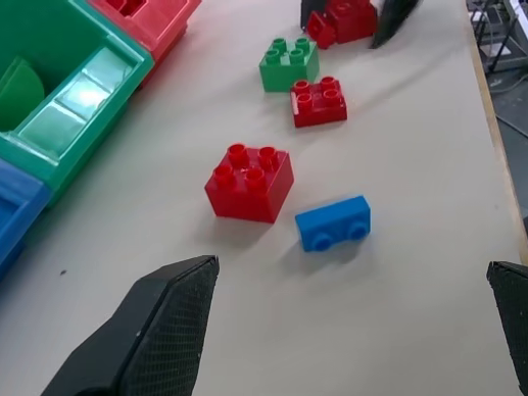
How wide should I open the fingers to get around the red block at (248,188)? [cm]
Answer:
3.9 centimetres
